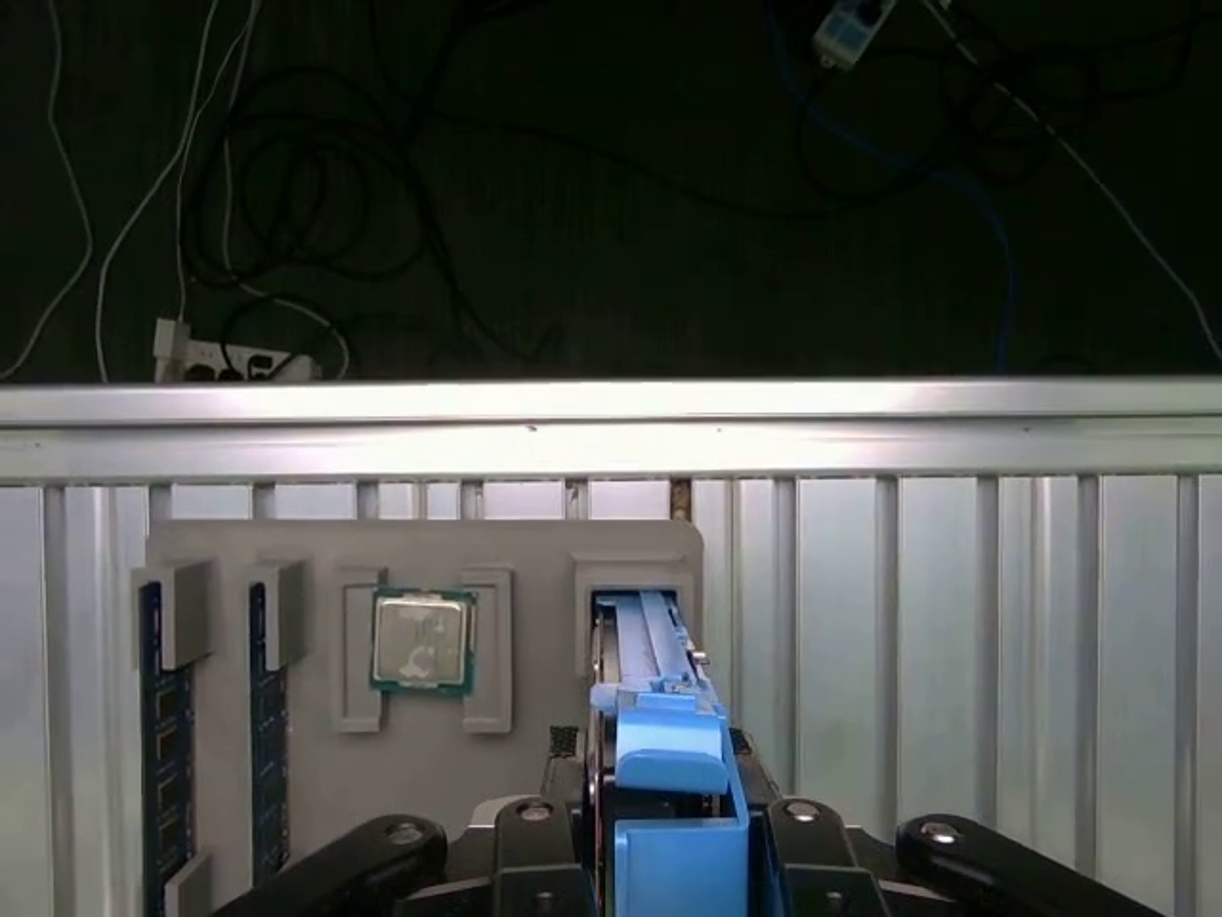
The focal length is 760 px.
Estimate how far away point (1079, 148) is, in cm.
112.8
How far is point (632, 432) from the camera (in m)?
0.29
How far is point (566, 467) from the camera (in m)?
0.29
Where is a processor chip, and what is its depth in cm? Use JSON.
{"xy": [422, 629], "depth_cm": 26.8}
